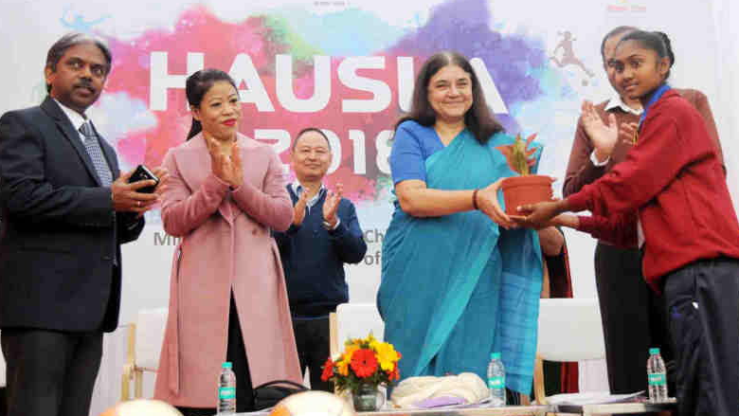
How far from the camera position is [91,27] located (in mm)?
5095

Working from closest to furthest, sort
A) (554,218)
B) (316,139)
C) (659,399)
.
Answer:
(659,399), (554,218), (316,139)

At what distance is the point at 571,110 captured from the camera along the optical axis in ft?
17.4

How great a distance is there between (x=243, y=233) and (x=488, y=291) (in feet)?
2.99

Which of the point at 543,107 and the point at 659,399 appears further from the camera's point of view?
the point at 543,107

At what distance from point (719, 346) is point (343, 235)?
216 centimetres

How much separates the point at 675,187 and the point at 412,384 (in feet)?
3.49

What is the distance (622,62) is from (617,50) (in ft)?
0.32

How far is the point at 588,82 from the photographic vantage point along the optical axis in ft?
17.6

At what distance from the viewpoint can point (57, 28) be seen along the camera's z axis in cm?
508

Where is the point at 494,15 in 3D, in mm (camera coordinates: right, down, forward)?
(839, -1296, 5364)

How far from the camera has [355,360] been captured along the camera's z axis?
2410 mm

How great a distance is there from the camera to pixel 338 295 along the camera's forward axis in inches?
166

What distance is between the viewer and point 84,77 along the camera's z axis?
9.33ft

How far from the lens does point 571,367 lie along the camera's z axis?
463cm

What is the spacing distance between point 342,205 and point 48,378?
2284 mm

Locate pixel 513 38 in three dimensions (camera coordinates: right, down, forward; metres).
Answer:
(0.97, -1.14, 5.35)

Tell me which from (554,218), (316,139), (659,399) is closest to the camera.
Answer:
(659,399)

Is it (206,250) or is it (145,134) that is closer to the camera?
(206,250)

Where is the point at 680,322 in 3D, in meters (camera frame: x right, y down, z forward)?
(0.95, 0.35, 2.43)

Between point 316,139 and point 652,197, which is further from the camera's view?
point 316,139

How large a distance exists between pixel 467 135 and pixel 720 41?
128 inches

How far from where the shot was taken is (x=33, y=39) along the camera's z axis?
16.6 ft
